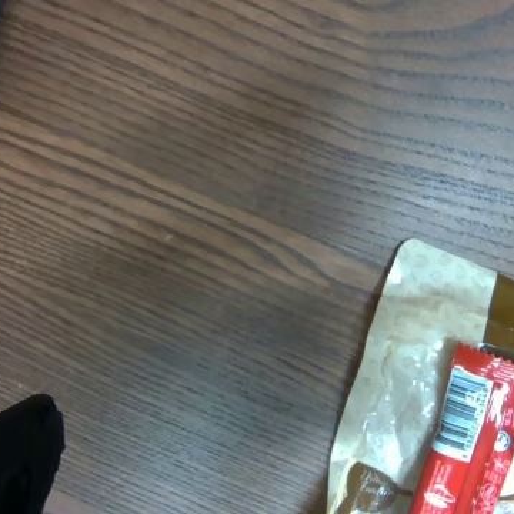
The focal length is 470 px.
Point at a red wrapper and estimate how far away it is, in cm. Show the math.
Location: (493, 384)
Endpoints: (438, 429), (513, 455)
Apparent span = sqrt((513 - 438)^2 + (455 - 429)^2) = 79 px
True span ≈ 2.9 cm
Depth = focal length * true span / apparent span = 470 * 2.9 / 79 = 17.3 cm
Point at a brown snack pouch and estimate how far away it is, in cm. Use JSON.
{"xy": [451, 304], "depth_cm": 19.3}
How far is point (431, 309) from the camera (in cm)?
19.3
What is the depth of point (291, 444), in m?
0.213
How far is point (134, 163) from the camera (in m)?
0.202
